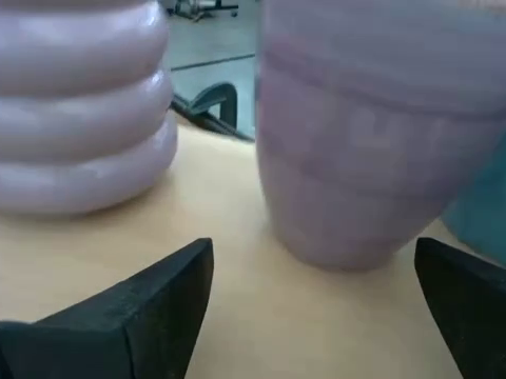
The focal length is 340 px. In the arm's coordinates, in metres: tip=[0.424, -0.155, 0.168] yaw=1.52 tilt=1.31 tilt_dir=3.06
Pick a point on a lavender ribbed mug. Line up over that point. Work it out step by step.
Lavender ribbed mug: at (392, 94)
Spot straight below the gripper: (304, 310)
Error right in the picture ≈ 0.010 m
Error up in the picture ≈ 0.005 m
Picture right, in the arm's axes = (cos(yaw), sin(yaw)) = (cos(1.52), sin(1.52)) = (0.051, 0.999)
Picture up, in the arm's axes = (-sin(yaw), cos(yaw)) = (-0.999, 0.051)
Move = error right × picture right + error up × picture up = 0.010 × (0.051, 0.999) + 0.005 × (-0.999, 0.051) = (-0.004, 0.010) m
New position = tip + move = (0.424, -0.155) + (-0.004, 0.010) = (0.420, -0.145) m
Distance to move = √((-0.004)² + 0.010²) = 0.011 m
Lined up before the move (within 0.02 m)? 0.011 < 0.02, so yes
